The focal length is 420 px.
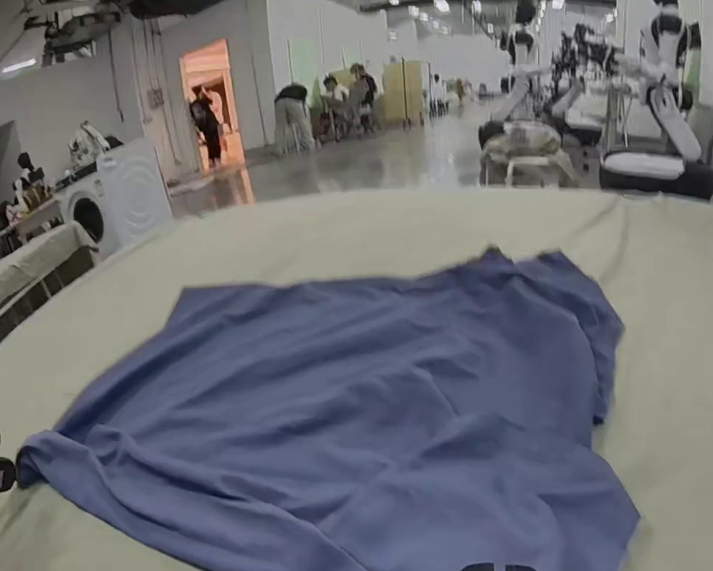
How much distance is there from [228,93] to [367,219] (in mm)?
7682

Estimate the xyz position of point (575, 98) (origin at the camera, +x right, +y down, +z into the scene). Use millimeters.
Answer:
(2371, -2401, 4356)

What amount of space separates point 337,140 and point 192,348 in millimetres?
7171

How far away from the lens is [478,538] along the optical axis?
21.7cm

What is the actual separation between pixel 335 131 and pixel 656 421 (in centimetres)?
752.7

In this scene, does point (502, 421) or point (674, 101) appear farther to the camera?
point (674, 101)

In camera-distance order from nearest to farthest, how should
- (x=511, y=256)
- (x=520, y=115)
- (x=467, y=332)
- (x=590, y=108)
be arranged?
(x=467, y=332), (x=511, y=256), (x=520, y=115), (x=590, y=108)

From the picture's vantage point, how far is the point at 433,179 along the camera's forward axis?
3551 mm

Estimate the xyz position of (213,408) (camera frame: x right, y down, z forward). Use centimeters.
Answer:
(-15.3, 11.6, 41.7)

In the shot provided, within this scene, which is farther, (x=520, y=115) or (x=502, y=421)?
(x=520, y=115)

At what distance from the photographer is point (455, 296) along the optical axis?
1.631ft

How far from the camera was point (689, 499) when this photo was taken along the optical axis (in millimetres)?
195

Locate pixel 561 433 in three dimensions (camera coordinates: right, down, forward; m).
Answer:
(0.157, 0.112, 0.280)

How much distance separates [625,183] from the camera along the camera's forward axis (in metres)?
2.066

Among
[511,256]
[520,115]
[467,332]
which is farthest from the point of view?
[520,115]

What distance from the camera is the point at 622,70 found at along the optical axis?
1.853m

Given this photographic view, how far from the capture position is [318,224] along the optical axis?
0.934 meters

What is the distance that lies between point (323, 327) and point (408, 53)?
7.780 metres

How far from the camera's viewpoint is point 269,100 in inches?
280.49

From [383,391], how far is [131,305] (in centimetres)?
63.2

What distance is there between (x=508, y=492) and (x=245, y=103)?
8139mm

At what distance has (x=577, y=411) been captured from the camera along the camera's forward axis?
29.5cm

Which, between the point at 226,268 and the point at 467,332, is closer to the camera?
the point at 467,332
